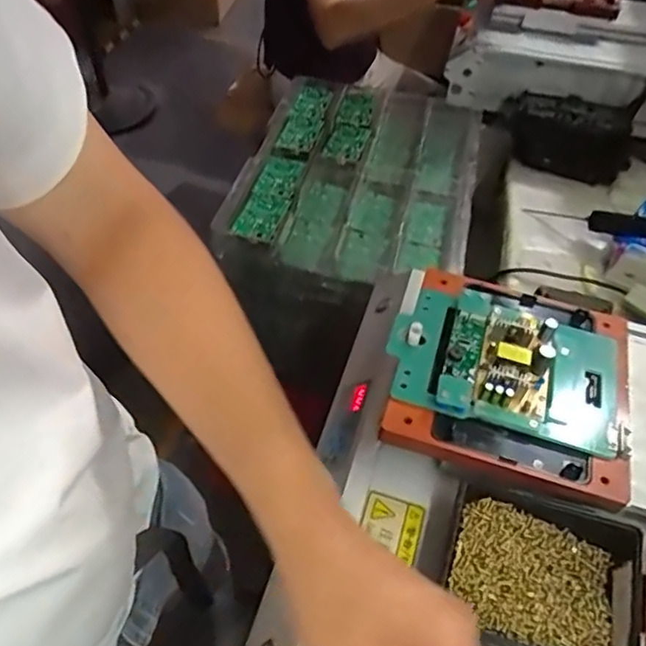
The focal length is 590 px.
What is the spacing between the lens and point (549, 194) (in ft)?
3.37

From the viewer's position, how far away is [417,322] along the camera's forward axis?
545mm

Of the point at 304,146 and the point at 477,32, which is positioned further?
the point at 477,32

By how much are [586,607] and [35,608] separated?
37.4cm

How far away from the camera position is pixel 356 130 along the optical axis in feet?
3.47

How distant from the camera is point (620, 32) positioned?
111.8cm

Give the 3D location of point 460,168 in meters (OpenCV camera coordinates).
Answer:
(0.237, -0.266, 1.027)

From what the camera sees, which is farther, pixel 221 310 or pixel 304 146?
pixel 304 146

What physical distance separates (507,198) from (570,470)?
0.68 m

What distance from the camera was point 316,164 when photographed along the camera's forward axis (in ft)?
3.38

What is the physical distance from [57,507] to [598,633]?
37.6 cm

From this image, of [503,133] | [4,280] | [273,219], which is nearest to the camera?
[4,280]

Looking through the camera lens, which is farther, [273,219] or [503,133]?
[503,133]

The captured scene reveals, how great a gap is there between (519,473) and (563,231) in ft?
2.06

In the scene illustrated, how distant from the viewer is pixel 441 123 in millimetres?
1159

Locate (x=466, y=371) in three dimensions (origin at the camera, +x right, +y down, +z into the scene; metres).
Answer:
(0.126, 0.042, 0.520)

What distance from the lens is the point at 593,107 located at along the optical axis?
107.3cm

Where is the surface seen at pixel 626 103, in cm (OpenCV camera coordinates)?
(54.0, -39.1, 107.0)

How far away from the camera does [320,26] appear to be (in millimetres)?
1151

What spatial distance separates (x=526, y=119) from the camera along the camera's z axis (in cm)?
109.6

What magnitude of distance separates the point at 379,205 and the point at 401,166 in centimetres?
11.0

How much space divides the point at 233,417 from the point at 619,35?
1141 mm

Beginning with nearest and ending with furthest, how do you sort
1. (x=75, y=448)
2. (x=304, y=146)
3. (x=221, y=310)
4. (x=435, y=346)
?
(x=75, y=448), (x=221, y=310), (x=435, y=346), (x=304, y=146)
